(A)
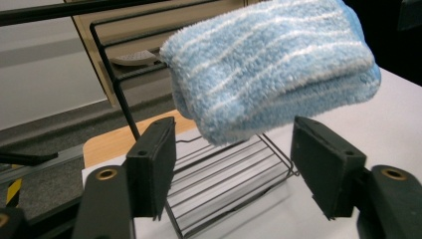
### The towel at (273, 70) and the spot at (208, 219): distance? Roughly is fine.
About 26 cm apart.

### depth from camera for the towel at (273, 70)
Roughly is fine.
It's about 13 cm away.

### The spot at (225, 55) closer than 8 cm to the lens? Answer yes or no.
No.

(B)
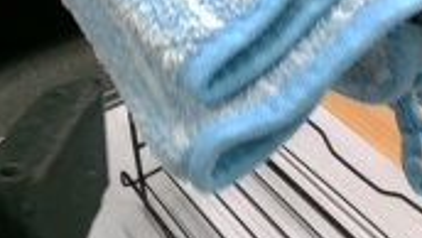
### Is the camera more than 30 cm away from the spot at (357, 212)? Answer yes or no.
Yes.

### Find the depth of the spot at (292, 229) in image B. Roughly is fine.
It's roughly 41 cm from the lens.

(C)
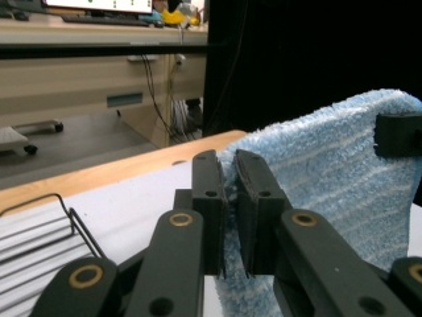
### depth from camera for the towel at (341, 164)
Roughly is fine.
About 15 cm from the camera.

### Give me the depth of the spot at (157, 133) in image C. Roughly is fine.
Looks like 186 cm.

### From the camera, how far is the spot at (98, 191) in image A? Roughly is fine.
About 6 cm from the camera.

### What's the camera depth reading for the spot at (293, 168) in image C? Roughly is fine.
Roughly 13 cm from the viewpoint.

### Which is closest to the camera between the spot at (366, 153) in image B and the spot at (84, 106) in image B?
The spot at (84, 106) in image B is closest.

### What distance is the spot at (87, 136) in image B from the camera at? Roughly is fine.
It's roughly 9 cm from the lens.

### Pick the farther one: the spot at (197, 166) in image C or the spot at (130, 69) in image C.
I think the spot at (130, 69) in image C.

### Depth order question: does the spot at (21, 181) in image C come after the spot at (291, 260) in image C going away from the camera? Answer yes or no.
Yes.

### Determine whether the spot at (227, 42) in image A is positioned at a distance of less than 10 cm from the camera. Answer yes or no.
No.

